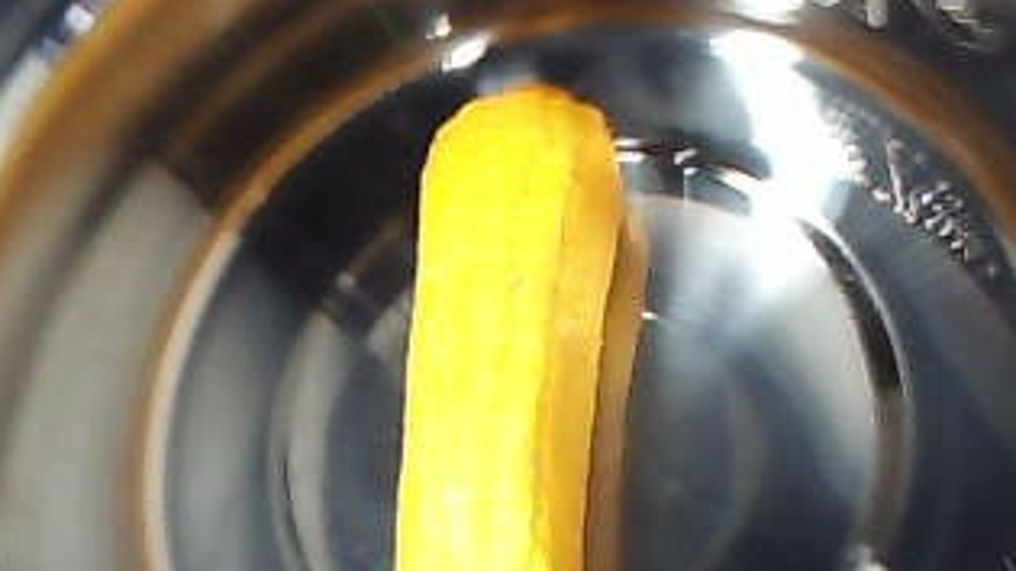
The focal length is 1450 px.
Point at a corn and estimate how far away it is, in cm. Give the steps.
Position in the image: (504, 420)
Opposite edges: (405, 417), (592, 432)
Size in the image = √((592 - 405)² + (432 - 417)²) = 188 px
Actual size ≈ 3.5 cm
Depth = focal length · actual size / size in the image = 1450 · 3.5 / 188 = 27.0 cm
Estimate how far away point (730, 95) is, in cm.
31.8
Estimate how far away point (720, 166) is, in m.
0.330
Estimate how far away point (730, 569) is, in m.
0.309
